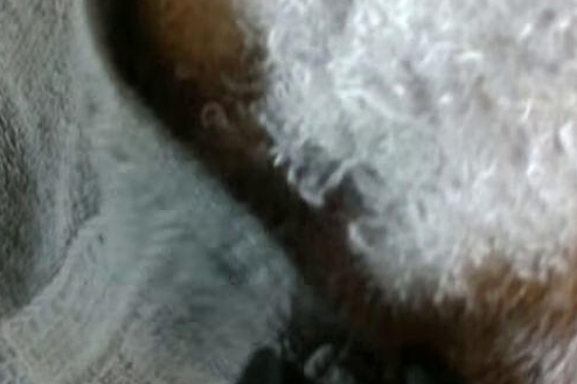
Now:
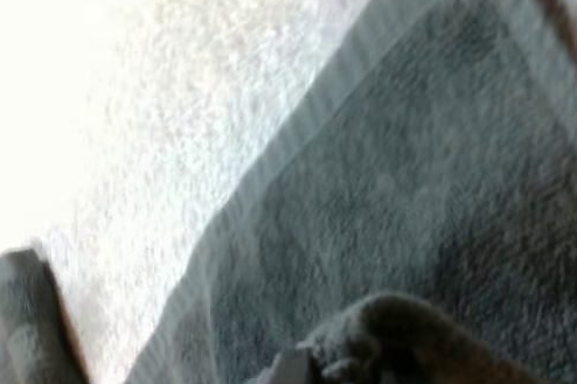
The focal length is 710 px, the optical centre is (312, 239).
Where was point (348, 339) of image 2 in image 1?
moved
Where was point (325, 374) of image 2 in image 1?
on the gripper
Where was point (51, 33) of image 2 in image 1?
out of view
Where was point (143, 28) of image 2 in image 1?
out of view
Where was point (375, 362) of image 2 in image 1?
on the gripper
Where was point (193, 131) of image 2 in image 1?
out of view
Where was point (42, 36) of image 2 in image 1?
out of view
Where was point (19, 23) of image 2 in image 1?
out of view
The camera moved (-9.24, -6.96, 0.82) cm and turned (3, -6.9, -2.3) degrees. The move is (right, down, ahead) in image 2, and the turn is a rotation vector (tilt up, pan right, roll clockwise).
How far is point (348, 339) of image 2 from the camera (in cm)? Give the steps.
Match in image 1: it moved, so can't triangulate
Estimated depth ≈ 10.8 cm
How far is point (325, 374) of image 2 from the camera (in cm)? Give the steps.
Match in image 1: it moves with the camera, so can't triangulate
Estimated depth ≈ 10.6 cm
